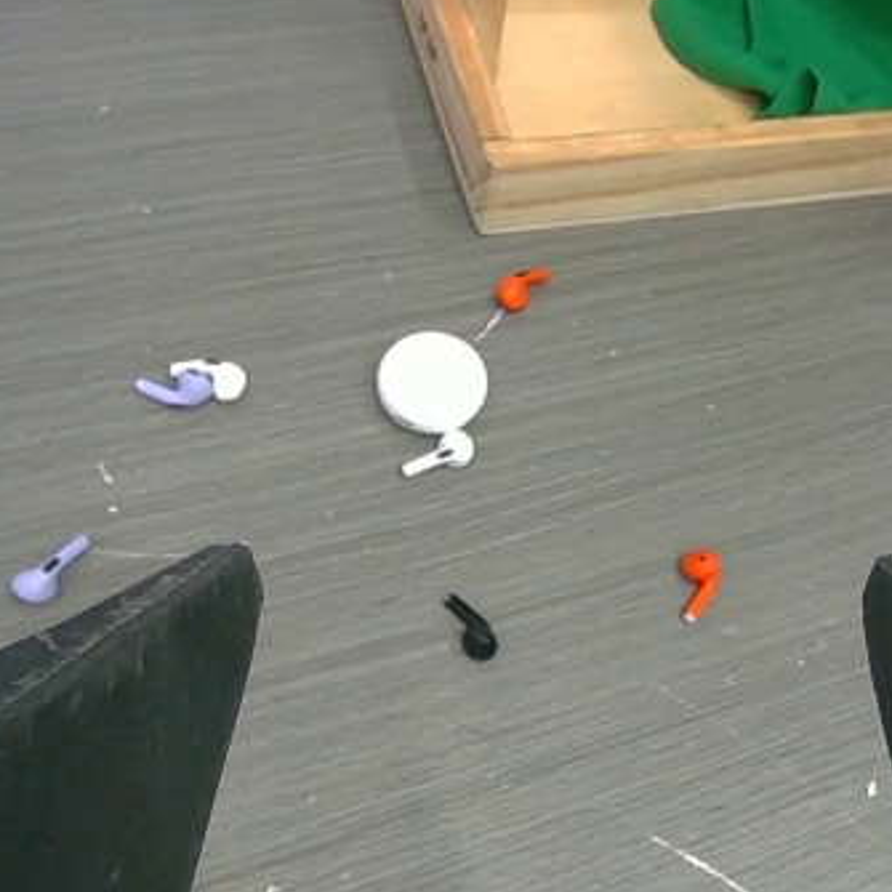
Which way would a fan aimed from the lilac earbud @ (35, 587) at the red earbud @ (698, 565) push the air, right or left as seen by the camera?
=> Right.
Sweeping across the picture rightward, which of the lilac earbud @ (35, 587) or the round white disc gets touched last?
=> The round white disc.
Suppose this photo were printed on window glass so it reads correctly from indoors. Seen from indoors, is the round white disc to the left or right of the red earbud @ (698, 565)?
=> Left.
